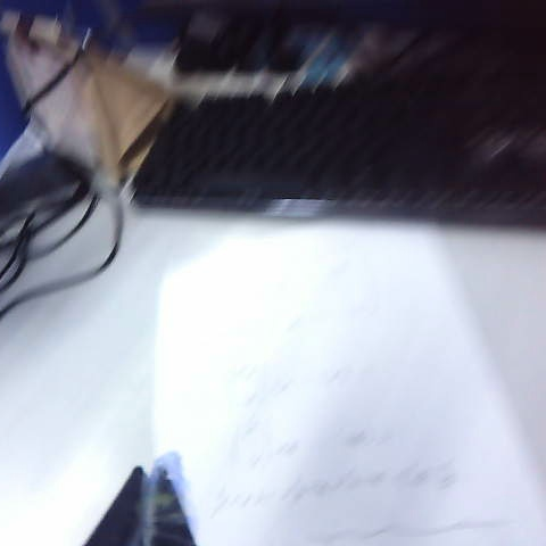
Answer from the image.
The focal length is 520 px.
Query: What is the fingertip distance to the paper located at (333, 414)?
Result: It's 24 cm.
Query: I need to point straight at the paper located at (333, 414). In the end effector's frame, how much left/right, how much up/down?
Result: Move 9 cm right and 16 cm down.
